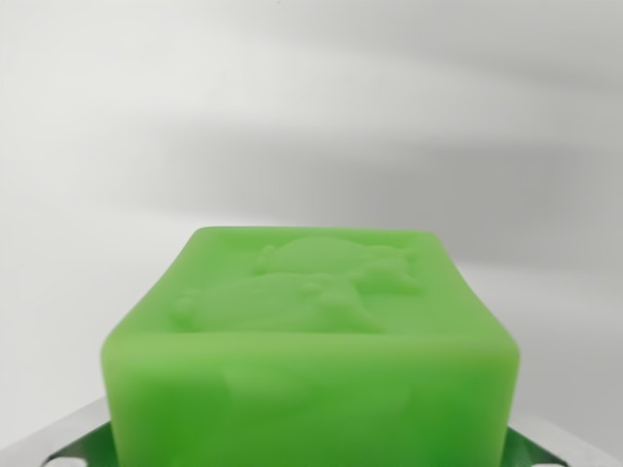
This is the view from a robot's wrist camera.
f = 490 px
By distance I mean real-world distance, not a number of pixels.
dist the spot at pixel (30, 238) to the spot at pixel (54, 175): 0.03 m
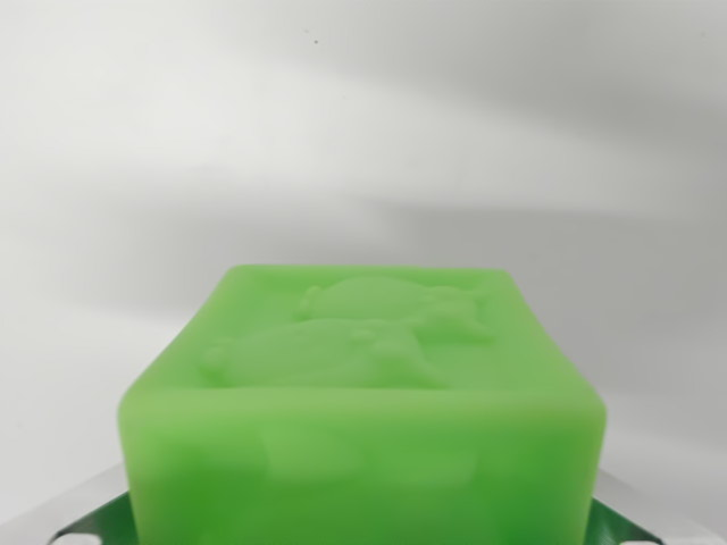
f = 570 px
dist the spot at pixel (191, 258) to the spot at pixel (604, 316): 0.13 m
